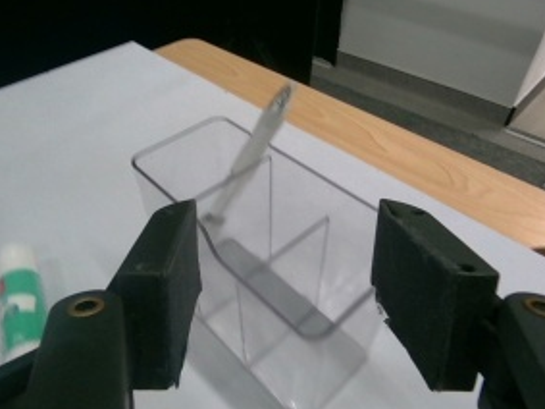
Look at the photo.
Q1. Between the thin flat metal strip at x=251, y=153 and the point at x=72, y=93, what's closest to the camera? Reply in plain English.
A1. The thin flat metal strip at x=251, y=153.

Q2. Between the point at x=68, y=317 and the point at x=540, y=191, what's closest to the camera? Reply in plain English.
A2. The point at x=68, y=317.

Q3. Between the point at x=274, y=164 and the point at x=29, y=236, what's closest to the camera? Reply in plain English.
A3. The point at x=274, y=164.

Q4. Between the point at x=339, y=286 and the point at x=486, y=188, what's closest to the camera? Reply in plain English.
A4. The point at x=339, y=286.

